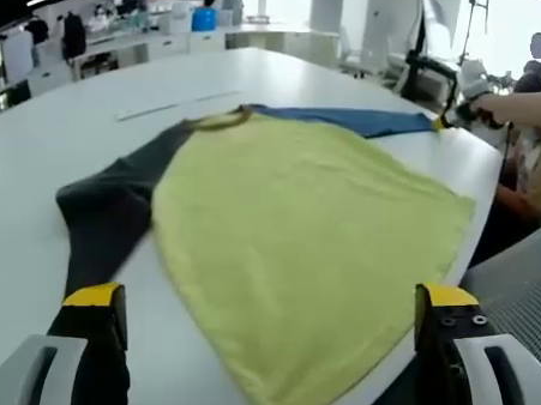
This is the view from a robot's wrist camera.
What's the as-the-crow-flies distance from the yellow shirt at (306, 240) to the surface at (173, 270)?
The vector from the yellow shirt at (306, 240) to the surface at (173, 270) has a length of 5.1 inches.
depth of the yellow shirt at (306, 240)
The camera is separated from the yellow shirt at (306, 240) by 9.7 inches.
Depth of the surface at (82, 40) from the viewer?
In camera coordinates, the surface at (82, 40) has a depth of 54.2 inches.
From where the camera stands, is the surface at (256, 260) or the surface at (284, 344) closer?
Of the surface at (256, 260) and the surface at (284, 344), the one in front from the camera's view is the surface at (284, 344).
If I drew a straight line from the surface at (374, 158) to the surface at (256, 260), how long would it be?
distance from the surface at (374, 158) to the surface at (256, 260) is roughly 9.7 inches
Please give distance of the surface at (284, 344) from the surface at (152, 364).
A straight line from the surface at (284, 344) to the surface at (152, 364) would be 4.0 inches long.
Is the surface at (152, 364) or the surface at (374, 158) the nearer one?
Comparing how far the surface at (152, 364) and the surface at (374, 158) are from the camera, the nearer is the surface at (152, 364).
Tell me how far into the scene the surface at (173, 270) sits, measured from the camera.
The camera is separated from the surface at (173, 270) by 8.4 inches.
